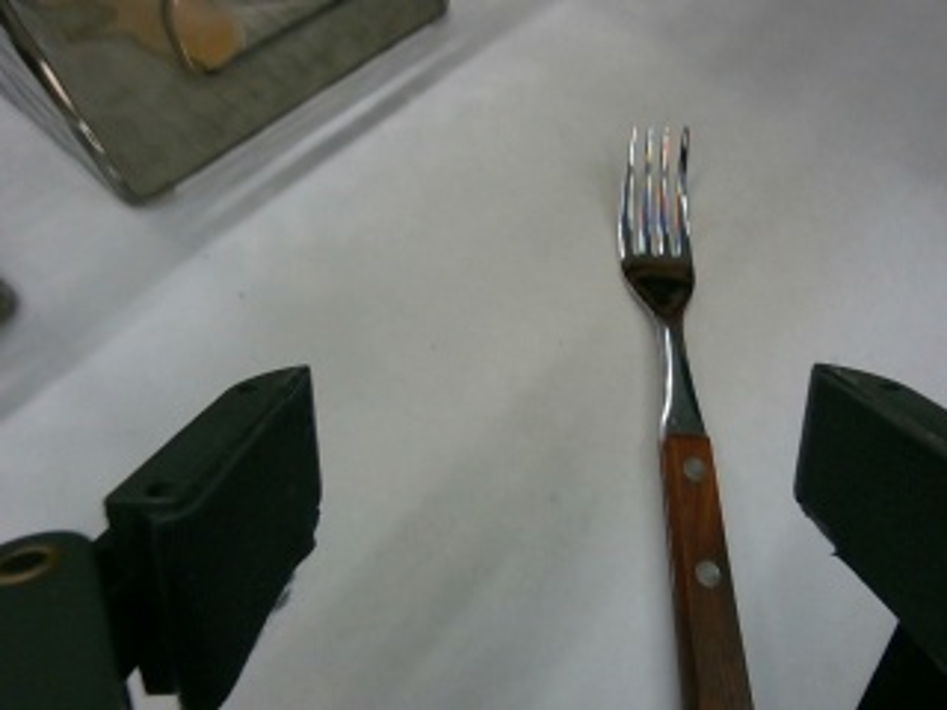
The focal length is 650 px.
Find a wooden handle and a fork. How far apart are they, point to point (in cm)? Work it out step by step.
Wooden handle: at (705, 622), depth ≈ 15.3 cm
Fork: at (655, 232), depth ≈ 21.8 cm
Gap in the image plane ≈ 10.6 cm
Depth gap = 21.8 - 15.3 = 6.5 cm
Distance = √(gap in the image plane² + depth gap²) = √(10.6² + 6.5²) = 12.4 cm
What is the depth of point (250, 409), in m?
0.09
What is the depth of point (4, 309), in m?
0.18
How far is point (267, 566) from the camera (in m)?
0.08
